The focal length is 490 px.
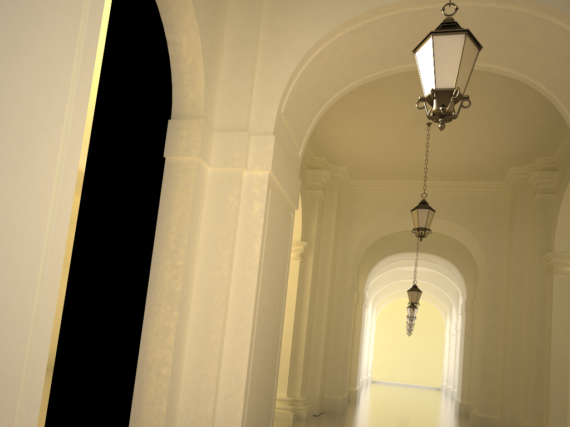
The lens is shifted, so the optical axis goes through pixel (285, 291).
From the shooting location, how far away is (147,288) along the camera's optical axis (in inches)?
208

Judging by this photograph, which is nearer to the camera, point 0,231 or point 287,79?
point 0,231

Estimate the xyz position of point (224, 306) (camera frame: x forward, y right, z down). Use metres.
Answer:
(5.36, -0.66, 0.16)

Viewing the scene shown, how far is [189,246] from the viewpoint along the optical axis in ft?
17.4

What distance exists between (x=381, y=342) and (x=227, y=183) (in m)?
35.3

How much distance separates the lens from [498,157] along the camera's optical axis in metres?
11.5

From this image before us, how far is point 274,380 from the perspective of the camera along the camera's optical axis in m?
6.43

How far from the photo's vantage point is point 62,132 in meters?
2.37

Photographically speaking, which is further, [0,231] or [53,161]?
[53,161]

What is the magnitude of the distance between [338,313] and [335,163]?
408 centimetres

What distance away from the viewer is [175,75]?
5.46 meters

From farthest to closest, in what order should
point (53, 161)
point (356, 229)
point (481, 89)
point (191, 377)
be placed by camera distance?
point (356, 229) > point (481, 89) > point (191, 377) > point (53, 161)

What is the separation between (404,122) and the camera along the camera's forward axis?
10311 mm

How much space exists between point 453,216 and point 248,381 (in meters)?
9.89

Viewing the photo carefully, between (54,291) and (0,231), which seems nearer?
(0,231)

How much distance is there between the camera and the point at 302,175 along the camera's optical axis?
12.0 m

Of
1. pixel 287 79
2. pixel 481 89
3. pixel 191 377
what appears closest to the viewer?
pixel 191 377

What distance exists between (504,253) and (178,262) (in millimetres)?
10356

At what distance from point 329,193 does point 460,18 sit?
24.9 ft

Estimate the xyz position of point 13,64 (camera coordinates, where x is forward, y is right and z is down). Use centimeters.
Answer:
(202, -113, -94)

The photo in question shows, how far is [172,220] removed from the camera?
17.5 feet

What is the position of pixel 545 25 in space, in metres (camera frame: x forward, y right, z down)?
(5.35, 2.86, -2.92)

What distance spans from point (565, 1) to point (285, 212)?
377 cm
